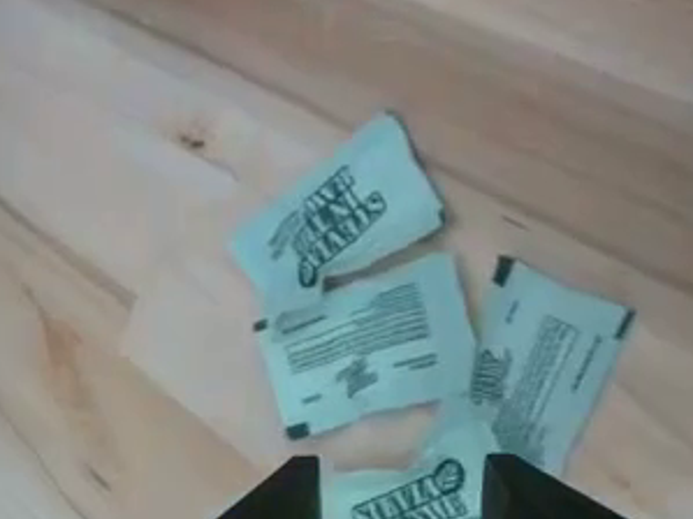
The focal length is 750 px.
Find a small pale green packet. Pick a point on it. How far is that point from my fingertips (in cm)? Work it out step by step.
Where the fingertips would meet: pixel (409, 492), depth ≈ 11.0 cm
Small pale green packet: pixel (552, 332), depth ≈ 17.0 cm
Forward = object depth - fingertip depth = 17.0 - 11.0 = 6.0 cm
Right of the fingertips ≈ 3.8 cm
Down from the fingertips ≈ -2.6 cm
Distance = √(forward² + right² + down²) = √(6.0² + 3.8² + (-2.6)²) = 7.6 cm
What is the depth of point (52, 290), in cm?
26.9
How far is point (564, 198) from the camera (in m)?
0.17
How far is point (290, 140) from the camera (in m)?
0.21
